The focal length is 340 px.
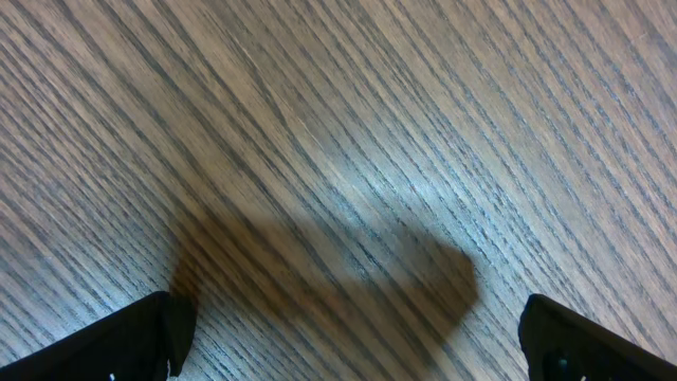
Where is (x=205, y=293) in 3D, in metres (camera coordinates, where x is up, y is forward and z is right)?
(-0.029, 0.097, -0.038)

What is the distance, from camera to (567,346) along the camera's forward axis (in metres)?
0.074

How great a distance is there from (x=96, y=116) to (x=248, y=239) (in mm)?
51

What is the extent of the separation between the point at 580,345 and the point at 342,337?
61mm

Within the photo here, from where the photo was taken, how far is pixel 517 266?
0.112 meters

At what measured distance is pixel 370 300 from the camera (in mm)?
105

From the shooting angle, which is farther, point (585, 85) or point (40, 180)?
point (585, 85)

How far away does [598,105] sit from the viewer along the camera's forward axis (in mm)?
112

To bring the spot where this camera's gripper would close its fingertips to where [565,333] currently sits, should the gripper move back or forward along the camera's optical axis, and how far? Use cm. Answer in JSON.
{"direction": "back", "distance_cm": 2.1}

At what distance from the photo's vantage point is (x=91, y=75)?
0.089 meters

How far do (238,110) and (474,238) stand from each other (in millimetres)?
81

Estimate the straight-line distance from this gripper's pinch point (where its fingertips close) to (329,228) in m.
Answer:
0.024

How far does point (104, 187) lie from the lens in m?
0.091

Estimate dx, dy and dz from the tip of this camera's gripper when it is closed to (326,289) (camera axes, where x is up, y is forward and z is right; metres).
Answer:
(0.005, 0.007, -0.003)

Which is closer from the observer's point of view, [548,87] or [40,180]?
[40,180]

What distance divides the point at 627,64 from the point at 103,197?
6.56 inches

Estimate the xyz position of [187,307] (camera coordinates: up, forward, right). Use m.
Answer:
(-0.033, 0.097, -0.043)

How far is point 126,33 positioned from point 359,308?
0.100 m

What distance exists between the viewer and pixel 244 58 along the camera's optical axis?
9.4 centimetres

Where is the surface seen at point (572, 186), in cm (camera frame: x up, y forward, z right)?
(0.2, 11.3, 7.7)

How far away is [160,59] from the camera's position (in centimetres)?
9.1

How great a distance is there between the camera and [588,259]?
0.381 feet

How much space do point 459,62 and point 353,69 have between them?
0.108 ft

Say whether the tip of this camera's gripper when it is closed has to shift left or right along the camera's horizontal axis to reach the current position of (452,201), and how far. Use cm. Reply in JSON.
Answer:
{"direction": "right", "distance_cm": 3.6}

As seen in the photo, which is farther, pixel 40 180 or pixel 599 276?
pixel 599 276
